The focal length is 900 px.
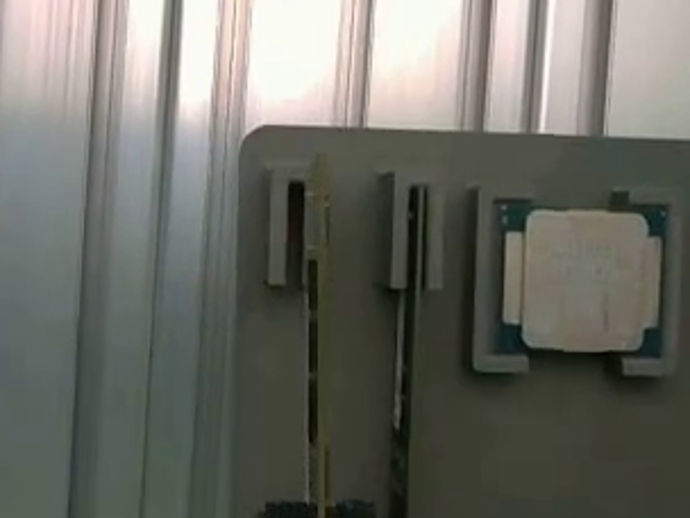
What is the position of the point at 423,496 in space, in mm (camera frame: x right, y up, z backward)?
(25, -76, -289)

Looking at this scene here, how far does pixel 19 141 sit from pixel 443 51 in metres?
0.141

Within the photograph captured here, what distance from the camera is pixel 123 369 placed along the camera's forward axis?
28.5 centimetres

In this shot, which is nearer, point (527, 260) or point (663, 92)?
point (527, 260)

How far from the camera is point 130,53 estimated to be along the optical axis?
0.284m

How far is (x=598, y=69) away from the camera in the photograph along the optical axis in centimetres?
30.3

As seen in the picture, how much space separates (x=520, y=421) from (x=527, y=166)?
81 millimetres

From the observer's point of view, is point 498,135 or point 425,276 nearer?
point 425,276

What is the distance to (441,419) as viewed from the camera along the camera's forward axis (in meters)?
0.289

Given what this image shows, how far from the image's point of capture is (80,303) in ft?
0.930

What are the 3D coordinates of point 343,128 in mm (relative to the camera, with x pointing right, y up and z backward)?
(-1, 41, -285)

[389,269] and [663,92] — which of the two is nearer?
[389,269]

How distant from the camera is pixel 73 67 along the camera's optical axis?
28.1cm

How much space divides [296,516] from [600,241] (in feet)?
0.541

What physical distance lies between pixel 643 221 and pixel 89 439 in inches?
7.39

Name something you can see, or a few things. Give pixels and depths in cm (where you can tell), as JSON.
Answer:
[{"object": "tray", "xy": [536, 469], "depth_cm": 29.4}, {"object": "ram", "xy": [312, 378]}, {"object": "square silver processor", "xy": [584, 280], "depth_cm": 28.2}]

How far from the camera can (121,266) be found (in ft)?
0.934

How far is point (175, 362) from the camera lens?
28.7 centimetres
